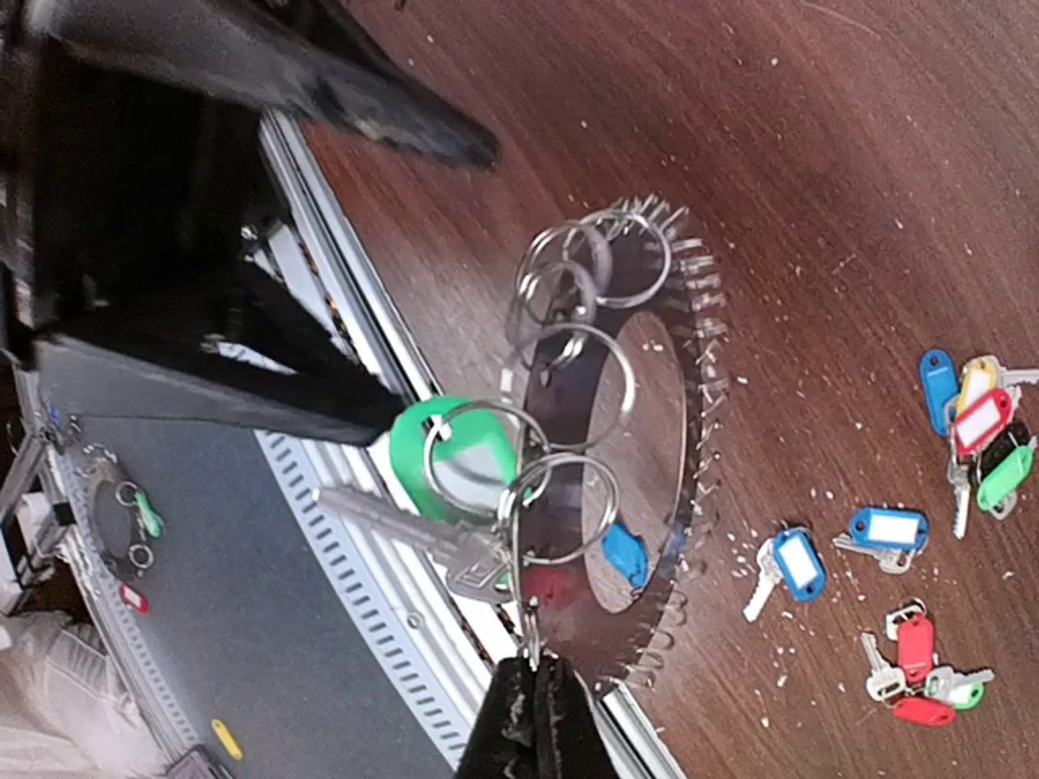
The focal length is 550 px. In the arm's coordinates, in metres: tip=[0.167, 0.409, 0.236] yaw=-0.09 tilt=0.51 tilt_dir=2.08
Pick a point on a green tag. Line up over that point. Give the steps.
Green tag: pixel (474, 461)
Spot straight below the gripper: (651, 481)
Offset right in the picture ≈ -0.013 m
Offset up in the picture ≈ 0.041 m
Picture right, in the arm's axes = (cos(yaw), sin(yaw)) = (cos(-0.09), sin(-0.09)) = (0.996, -0.090)
Picture up, in the arm's axes = (-sin(yaw), cos(yaw)) = (0.090, 0.996)
Move = offset right × picture right + offset up × picture up = -0.013 × (0.996, -0.090) + 0.041 × (0.090, 0.996) = (-0.009, 0.042) m
New position = tip + move = (0.167, 0.409) + (-0.009, 0.042) = (0.158, 0.451) m
Length of the move = √((-0.009)² + 0.042²) = 0.043 m
Lined up already (within 0.02 m)? 0.043 ≥ 0.02, so no
